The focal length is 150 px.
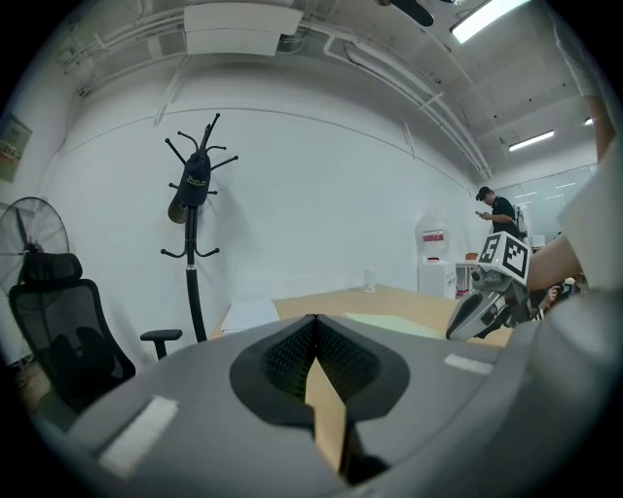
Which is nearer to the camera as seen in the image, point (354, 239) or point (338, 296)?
point (338, 296)

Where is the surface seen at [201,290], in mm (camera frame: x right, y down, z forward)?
(-613, 242, 670)

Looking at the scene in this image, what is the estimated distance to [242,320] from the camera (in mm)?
492

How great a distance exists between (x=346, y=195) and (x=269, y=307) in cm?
87.4

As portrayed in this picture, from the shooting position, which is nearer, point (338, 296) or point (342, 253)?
point (338, 296)

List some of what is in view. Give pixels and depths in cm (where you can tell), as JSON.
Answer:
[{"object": "coat stand", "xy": [194, 223], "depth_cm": 53.9}, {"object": "folder", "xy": [389, 324]}]

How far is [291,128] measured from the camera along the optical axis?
90.6cm

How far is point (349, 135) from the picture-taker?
3.556 feet

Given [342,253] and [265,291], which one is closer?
[265,291]

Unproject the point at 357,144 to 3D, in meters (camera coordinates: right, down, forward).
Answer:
(0.386, -0.891, 1.104)

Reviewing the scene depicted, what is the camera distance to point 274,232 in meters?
0.828

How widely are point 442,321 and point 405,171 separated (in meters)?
1.498

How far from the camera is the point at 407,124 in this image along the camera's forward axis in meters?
1.458

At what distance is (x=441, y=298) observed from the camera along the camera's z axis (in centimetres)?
56.4

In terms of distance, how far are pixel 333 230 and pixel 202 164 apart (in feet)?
2.598

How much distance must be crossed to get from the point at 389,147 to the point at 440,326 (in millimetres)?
1628

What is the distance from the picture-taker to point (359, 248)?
1.020 m

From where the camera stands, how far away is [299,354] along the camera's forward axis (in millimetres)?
77
